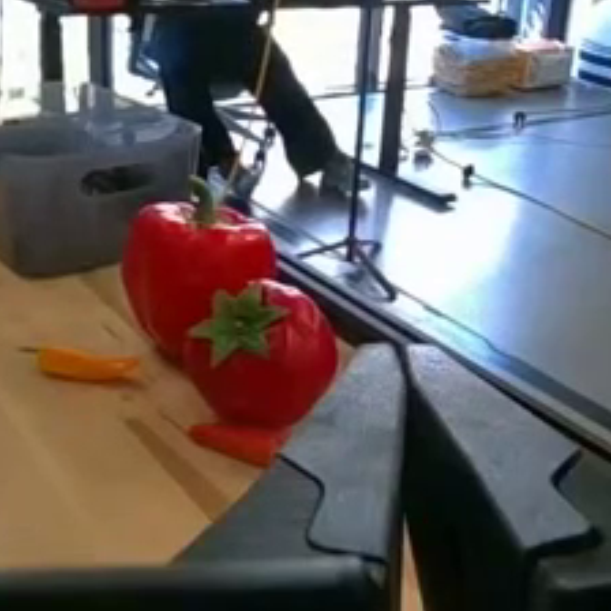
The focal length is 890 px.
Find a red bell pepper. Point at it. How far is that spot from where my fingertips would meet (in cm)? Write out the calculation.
Where the fingertips would meet: at (418, 383), depth ≈ 10.9 cm
Red bell pepper: at (263, 353), depth ≈ 38.6 cm
Ahead = object depth - fingertip depth = 38.6 - 10.9 = 27.7 cm
Right of the fingertips ≈ -4.1 cm
Down from the fingertips ≈ 3.4 cm
Straight-line distance = sqrt(ahead^2 + right^2 + down^2) = sqrt(27.7^2 + (-4.1)^2 + 3.4^2) = 28.2 cm
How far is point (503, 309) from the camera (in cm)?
258.7
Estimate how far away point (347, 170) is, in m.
3.498
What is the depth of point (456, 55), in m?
4.910
